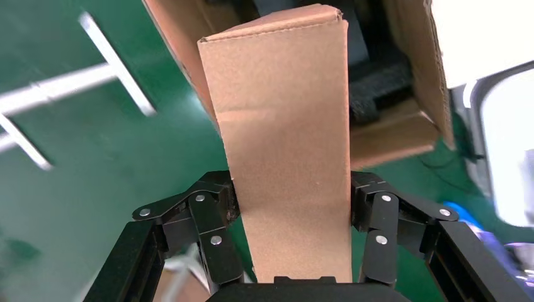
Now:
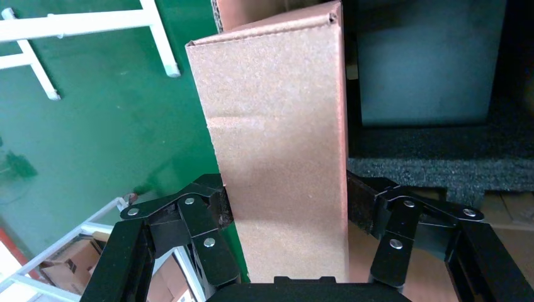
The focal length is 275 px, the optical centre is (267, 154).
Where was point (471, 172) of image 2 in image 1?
[356, 89]
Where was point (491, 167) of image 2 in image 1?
[365, 81]
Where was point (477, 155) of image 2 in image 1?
[357, 77]
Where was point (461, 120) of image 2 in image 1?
[351, 63]
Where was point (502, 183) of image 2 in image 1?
[376, 89]
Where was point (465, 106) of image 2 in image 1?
[349, 52]
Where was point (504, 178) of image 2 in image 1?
[376, 86]
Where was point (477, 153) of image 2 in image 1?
[357, 76]
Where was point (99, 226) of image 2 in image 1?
hidden
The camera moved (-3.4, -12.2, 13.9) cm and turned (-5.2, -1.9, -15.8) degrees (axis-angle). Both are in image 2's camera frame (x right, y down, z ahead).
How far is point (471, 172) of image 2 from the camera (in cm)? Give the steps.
In image 1: (356, 89)
Lens distortion: small
Without the rotation = (356, 89) rotated by (5.2, 1.9, 15.8) degrees = (387, 91)
Disparity in x = 387 − 471 = -84 px
Pixels from centre = 387 − 267 = 120 px
Depth = (focal length × move right − pixels from centre × move ahead) ÷ disparity = (275 × (-3.4) − 120 × 13.9) ÷ (-84) = (-935 − 1668) ÷ (-84) = -2603 ÷ (-84) = 31.0 cm
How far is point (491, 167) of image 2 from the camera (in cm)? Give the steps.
In image 1: (365, 81)
Lens distortion: small
Without the rotation = (365, 81) rotated by (5.2, 1.9, 15.8) degrees = (398, 85)
Disparity in x = 398 − 491 = -93 px
Pixels from centre = 398 − 267 = 131 px
Depth = (focal length × move right − pixels from centre × move ahead) ÷ disparity = (275 × (-3.4) − 131 × 13.9) ÷ (-93) = (-935 − 1820.9) ÷ (-93) = -2755.9 ÷ (-93) = 29.6 cm
